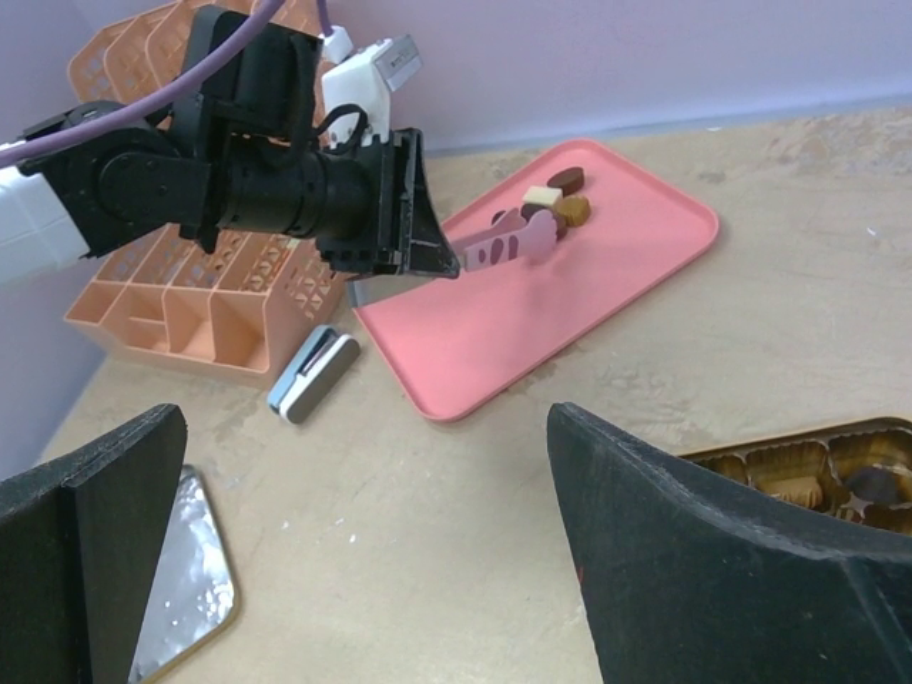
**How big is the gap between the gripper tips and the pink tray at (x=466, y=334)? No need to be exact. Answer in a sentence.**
It's 44 centimetres.

